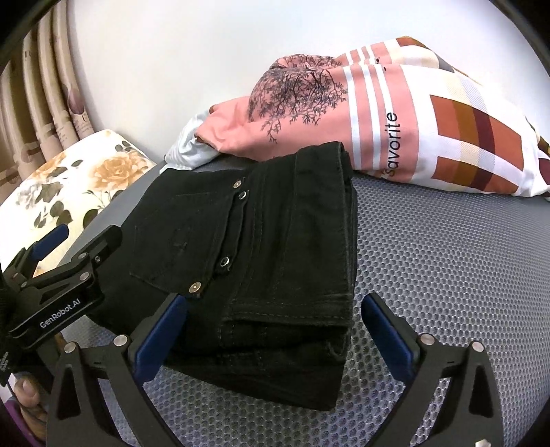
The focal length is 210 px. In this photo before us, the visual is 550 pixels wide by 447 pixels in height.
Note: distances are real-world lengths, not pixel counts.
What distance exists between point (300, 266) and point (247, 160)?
28.5 cm

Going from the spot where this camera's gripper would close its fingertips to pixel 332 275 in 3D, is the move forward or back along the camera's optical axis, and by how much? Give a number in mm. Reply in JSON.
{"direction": "back", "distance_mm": 39}

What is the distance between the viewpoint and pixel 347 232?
0.104m

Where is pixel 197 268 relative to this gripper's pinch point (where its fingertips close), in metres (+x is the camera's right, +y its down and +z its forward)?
(-0.057, -0.010, 0.018)

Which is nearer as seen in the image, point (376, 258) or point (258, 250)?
point (258, 250)

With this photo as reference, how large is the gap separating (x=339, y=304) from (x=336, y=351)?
23mm

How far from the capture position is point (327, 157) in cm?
14.2

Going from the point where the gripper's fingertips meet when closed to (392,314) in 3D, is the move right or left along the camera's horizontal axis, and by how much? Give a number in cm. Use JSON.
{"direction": "right", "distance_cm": 5.2}

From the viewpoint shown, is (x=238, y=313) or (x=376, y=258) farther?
(x=376, y=258)

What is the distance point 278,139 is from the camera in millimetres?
241

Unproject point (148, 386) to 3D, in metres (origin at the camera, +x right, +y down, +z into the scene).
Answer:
(-0.097, 0.120, 0.109)

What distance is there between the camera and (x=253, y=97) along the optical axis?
28.0 cm

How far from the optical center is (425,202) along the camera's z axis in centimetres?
19.1

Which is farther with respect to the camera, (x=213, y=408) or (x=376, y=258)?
(x=376, y=258)

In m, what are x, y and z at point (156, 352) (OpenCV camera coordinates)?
(-0.048, 0.050, 0.067)

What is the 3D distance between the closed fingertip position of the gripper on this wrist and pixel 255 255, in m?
0.026

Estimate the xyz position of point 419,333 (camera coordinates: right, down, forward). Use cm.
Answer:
(9.9, 6.8, 10.6)

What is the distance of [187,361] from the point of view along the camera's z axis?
10.7cm

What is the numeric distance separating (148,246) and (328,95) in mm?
266

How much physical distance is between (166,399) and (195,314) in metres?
0.078

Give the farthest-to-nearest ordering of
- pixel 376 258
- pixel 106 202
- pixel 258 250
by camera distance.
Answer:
1. pixel 106 202
2. pixel 376 258
3. pixel 258 250

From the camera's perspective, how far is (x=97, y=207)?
0.367 meters

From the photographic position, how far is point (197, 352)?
0.104 metres

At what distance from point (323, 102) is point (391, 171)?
11.5cm

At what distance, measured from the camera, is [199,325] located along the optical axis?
107 mm

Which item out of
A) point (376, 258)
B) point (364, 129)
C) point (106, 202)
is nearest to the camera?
point (376, 258)

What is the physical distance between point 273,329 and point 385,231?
0.475ft
